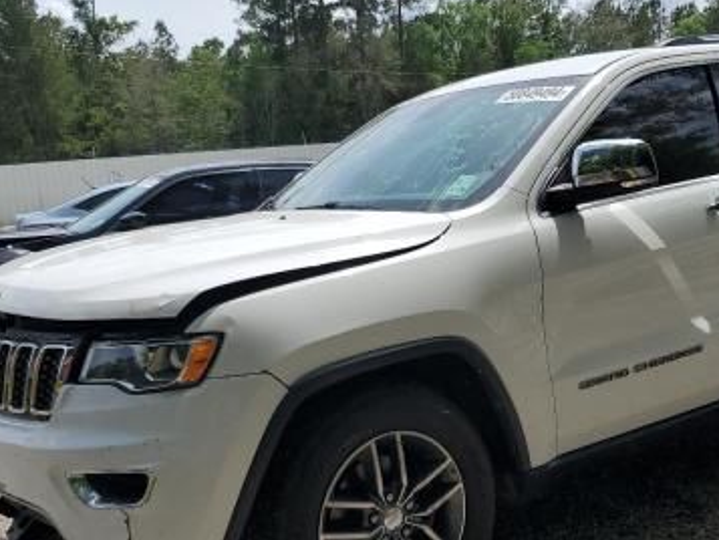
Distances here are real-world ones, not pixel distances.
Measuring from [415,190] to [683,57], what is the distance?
132cm

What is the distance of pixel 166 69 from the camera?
76866 millimetres

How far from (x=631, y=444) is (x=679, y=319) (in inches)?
20.1

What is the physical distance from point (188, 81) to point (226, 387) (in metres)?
78.3

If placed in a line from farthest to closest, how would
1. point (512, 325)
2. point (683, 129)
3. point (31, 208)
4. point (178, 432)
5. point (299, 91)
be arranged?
point (299, 91), point (31, 208), point (683, 129), point (512, 325), point (178, 432)

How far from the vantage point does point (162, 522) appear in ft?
9.31

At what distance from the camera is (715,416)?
3.97m

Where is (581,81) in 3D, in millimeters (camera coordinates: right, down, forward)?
(847, -718, 3890)

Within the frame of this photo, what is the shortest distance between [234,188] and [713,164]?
6.17 metres

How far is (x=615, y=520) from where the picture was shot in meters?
4.19

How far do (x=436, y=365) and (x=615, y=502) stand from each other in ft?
5.15

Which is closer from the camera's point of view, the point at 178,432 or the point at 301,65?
the point at 178,432

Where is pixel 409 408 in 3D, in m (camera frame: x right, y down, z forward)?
(0.16, 0.43, 3.16)

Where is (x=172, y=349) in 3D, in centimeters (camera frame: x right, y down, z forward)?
(-52, 22, 288)

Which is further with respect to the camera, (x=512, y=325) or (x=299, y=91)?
(x=299, y=91)

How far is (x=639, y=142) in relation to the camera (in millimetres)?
3593

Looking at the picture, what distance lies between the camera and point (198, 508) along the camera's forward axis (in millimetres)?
2846

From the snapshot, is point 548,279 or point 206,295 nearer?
point 206,295

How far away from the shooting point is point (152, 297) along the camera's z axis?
2.91 metres

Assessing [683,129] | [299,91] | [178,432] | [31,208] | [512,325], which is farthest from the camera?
[299,91]

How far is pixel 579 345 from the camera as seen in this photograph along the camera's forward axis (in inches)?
138

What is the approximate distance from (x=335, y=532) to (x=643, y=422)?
1.33 metres

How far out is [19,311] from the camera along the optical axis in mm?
3202
